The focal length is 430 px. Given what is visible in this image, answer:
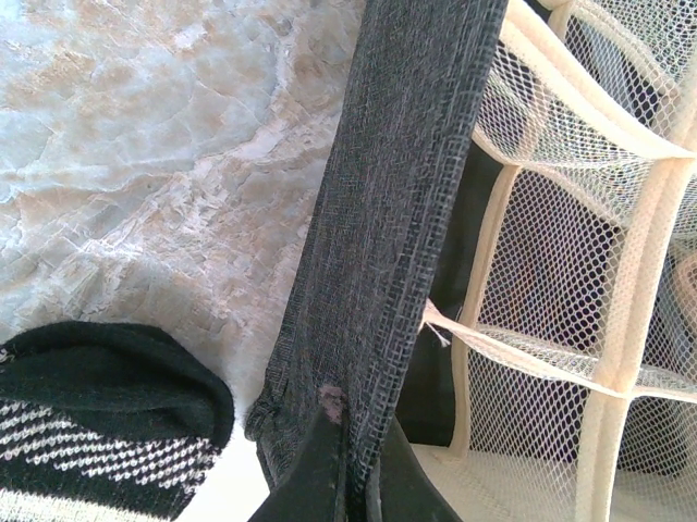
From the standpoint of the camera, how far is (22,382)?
0.109 m

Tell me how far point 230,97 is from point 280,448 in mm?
114

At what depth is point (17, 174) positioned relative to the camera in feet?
0.405

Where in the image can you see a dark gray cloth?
(403, 218)

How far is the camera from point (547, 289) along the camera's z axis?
151 mm

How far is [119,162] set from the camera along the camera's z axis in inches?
5.22

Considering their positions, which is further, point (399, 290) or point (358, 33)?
point (358, 33)

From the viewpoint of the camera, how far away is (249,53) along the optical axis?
14.3 cm

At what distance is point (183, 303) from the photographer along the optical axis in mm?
145

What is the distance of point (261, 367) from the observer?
0.158 metres

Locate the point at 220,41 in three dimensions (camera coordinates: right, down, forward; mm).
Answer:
(-42, -73, 139)

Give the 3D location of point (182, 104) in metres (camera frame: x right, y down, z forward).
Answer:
(-0.053, -0.051, 0.137)

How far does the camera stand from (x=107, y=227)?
5.26 inches

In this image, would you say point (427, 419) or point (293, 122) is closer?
point (293, 122)

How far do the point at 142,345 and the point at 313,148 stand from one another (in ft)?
0.285

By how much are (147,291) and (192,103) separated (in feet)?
0.208

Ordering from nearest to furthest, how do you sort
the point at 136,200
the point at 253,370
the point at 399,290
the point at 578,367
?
the point at 399,290 → the point at 578,367 → the point at 136,200 → the point at 253,370

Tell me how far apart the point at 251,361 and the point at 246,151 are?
7.5cm
